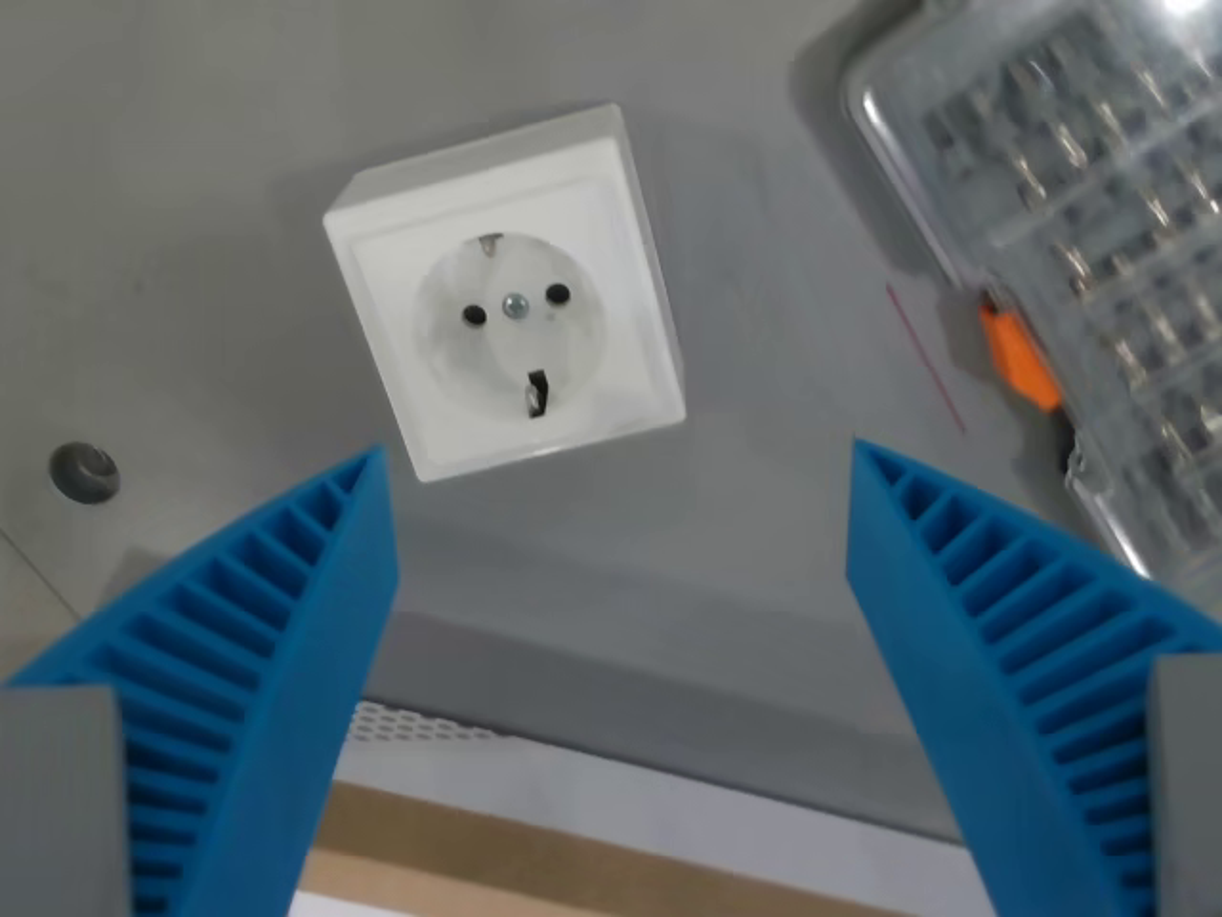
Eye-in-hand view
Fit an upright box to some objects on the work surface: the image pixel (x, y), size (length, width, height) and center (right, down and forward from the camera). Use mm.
1. white power socket: [508, 295]; [62, 61, 50]; [-20, -39, 258] mm

